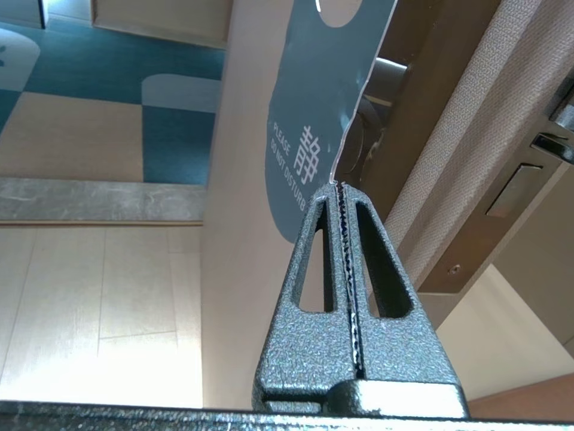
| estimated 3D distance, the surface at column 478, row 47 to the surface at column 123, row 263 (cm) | 125.4 |
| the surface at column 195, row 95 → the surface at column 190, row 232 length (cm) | 122.0 |
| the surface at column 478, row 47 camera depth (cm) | 16.1 |
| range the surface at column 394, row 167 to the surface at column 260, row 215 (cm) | 33.7 |
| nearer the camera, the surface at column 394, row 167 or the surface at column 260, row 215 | surface at column 394, row 167 |
